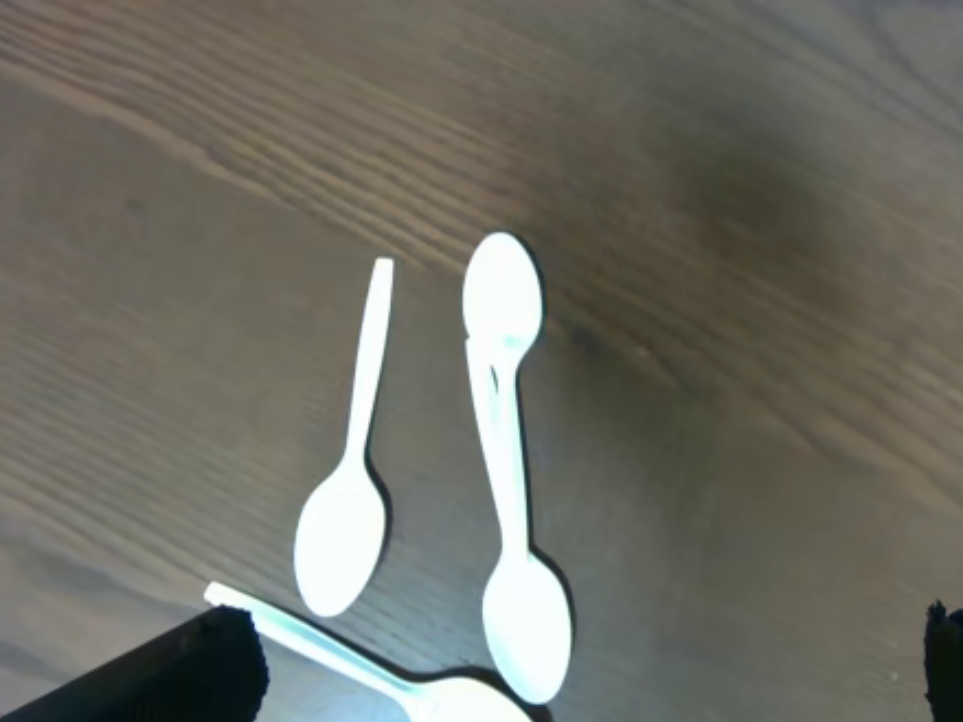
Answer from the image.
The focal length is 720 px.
The arm's lateral step to align the jaws with the white spoon at column 341, row 536 is 11.1cm to the left.
From the lens, the white spoon at column 341, row 536 is about 32.2cm away.
